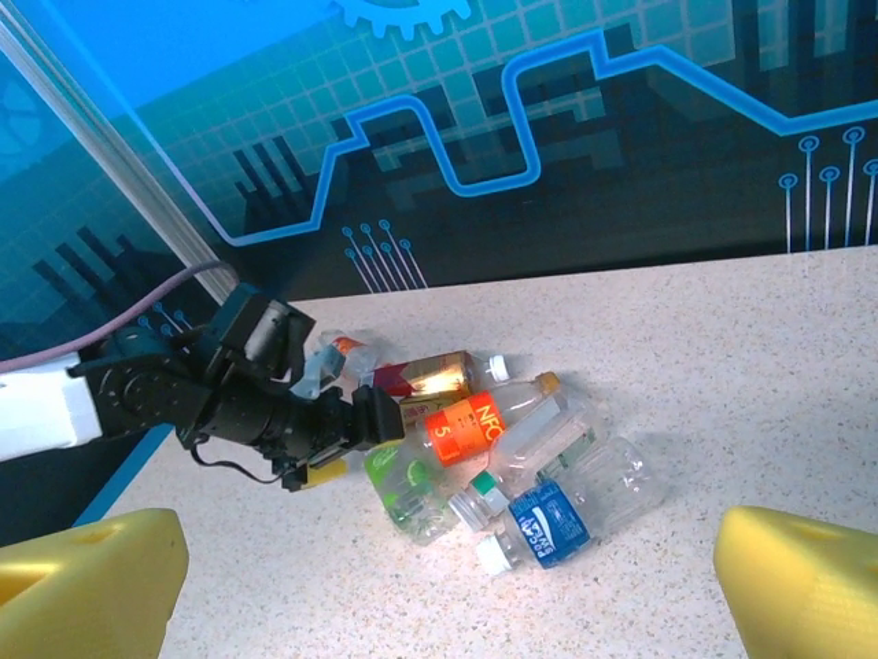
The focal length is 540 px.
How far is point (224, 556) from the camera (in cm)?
62.6
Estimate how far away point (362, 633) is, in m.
0.489
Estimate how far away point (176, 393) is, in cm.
38.8
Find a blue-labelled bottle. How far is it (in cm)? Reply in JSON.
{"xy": [601, 493], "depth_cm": 45.6}
